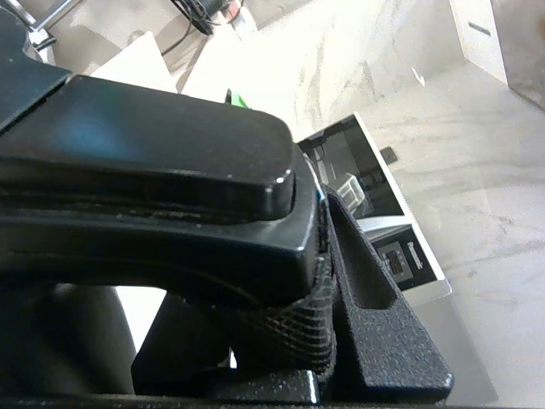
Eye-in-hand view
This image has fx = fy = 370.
What's the depth to the spot at (451, 163), in mm? Use a full sentence.
=> The z-distance from the camera to the spot at (451, 163) is 1094 mm.
What's the depth to the spot at (340, 77), in mm? Use a full sentence.
=> The z-distance from the camera to the spot at (340, 77) is 1542 mm.
What's the depth to the spot at (398, 41), in mm? Use a full sentence.
=> The z-distance from the camera to the spot at (398, 41) is 1461 mm.
What's the depth to the spot at (471, 284), in mm? Use a full sentence.
=> The z-distance from the camera to the spot at (471, 284) is 822 mm.
What's the depth to the spot at (398, 226), in mm? Use a full sentence.
=> The z-distance from the camera to the spot at (398, 226) is 508 mm.
What's the depth to the spot at (80, 19), in mm? Use a full sentence.
=> The z-distance from the camera to the spot at (80, 19) is 1173 mm.
What's the z-distance of the spot at (455, 261) from the camera, in mm? Use a full sentence.
=> From where the picture was taken, the spot at (455, 261) is about 878 mm away.
distance the spot at (455, 261) and the spot at (340, 77)
[mm] Use a full sentence.
=> The spot at (455, 261) and the spot at (340, 77) are 948 mm apart.
